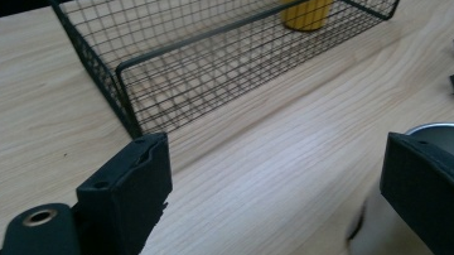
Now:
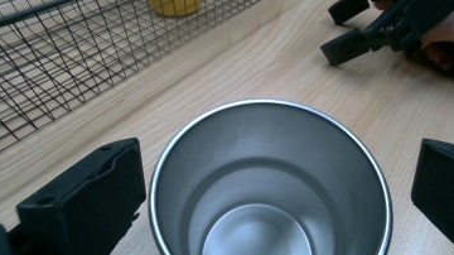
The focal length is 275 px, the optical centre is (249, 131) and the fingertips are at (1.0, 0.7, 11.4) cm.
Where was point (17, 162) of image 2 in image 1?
[191, 138]
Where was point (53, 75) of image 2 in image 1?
[207, 70]
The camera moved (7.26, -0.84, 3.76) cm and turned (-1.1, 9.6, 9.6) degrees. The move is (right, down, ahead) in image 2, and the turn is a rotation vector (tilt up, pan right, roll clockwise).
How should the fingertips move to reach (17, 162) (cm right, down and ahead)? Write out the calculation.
Same point in image 1: (191, 138)
Lens distortion: small
With the camera's turn undone = (191, 138) rotated by (1.1, -9.6, -9.6) degrees = (143, 147)
Disparity in x = 143 - 17 = 126 px
Pixels from centre = 143 - 249 = -106 px
Depth = (focal length * move right - pixels from centre * move ahead) / disparity = (275 * 7.26 - (-106) * 3.76) / 126 = (1996.5 - (-398.56)) / 126 = 2395.06 / 126 = 19.0 cm
Right of the camera ~ -16.3 cm
Down from the camera ~ 2.1 cm
From the fingertips = (right, down, depth) - fingertips = (-16.3, 2.1, 19.0) - (1.0, 0.7, 11.4) = (-17.3, 1.4, 7.6) cm
Is that point where the fingertips would close? no
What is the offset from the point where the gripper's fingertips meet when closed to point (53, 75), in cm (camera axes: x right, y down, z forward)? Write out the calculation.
Same point in image 1: (207, 70)
Lens distortion: small
With the camera's turn undone = (207, 70) rotated by (1.1, -9.6, -9.6) degrees = (147, 74)
Disparity in x = 147 - 53 = 94 px
Pixels from centre = 147 - 249 = -102 px
Depth = (focal length * move right - pixels from centre * move ahead) / disparity = (275 * 7.26 - (-102) * 3.76) / 94 = (1996.5 - (-383.52)) / 94 = 2380.02 / 94 = 25.3 cm
Right of the camera ~ -18.3 cm
Down from the camera ~ -5.3 cm
From the fingertips = (right, down, depth) - fingertips = (-18.3, -5.3, 25.3) - (1.0, 0.7, 11.4) = (-19.3, -6.0, 13.9) cm
Is that point where the fingertips would close? no
